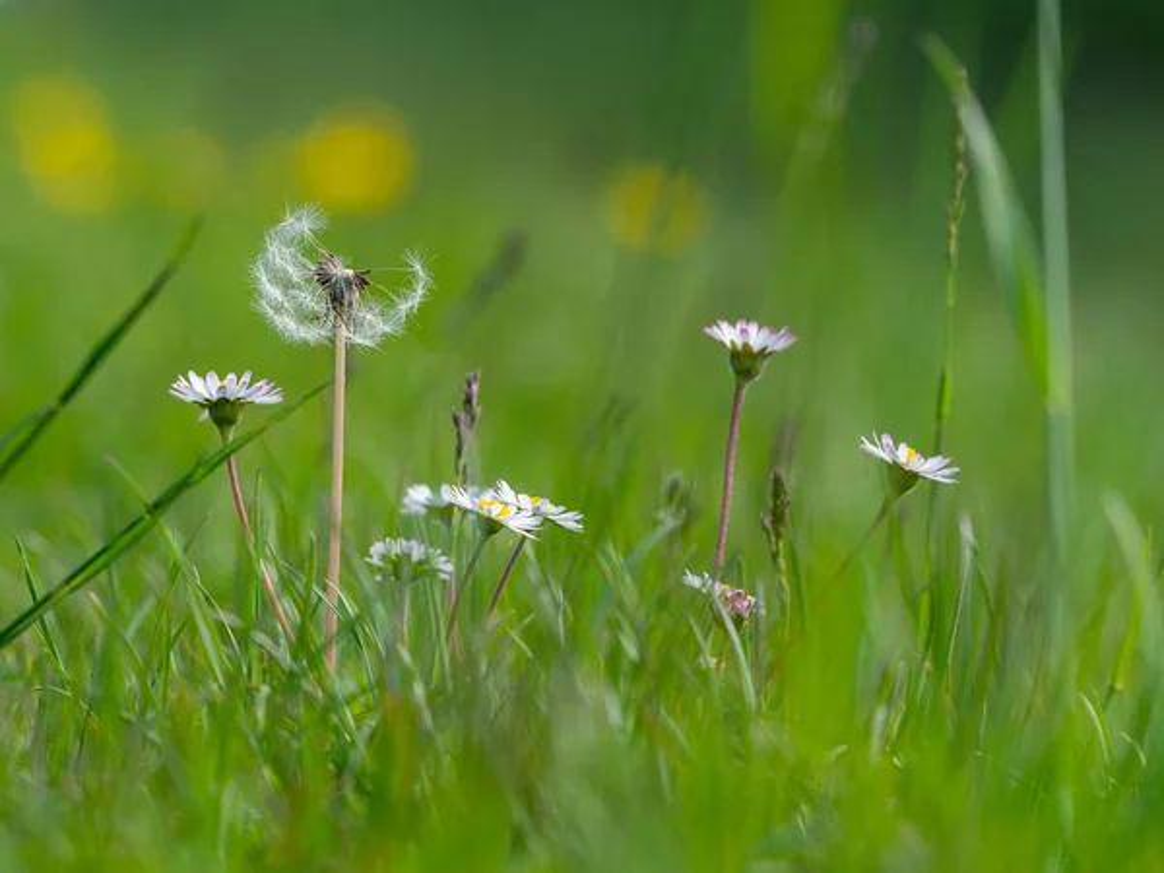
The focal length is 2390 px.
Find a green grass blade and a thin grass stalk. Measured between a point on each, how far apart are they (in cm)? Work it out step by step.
Green grass blade: pixel (1000, 218), depth ≈ 53.7 cm
Thin grass stalk: pixel (949, 363), depth ≈ 57.7 cm
Offset in the image plane ≈ 3.2 cm
Depth offset = 57.7 - 53.7 = 4.0 cm
Distance = √(offset in the image plane² + depth offset²) = √(3.2² + 4.0²) = 5.1 cm
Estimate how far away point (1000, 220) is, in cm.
53.7
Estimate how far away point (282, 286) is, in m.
0.524
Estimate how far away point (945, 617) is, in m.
0.533
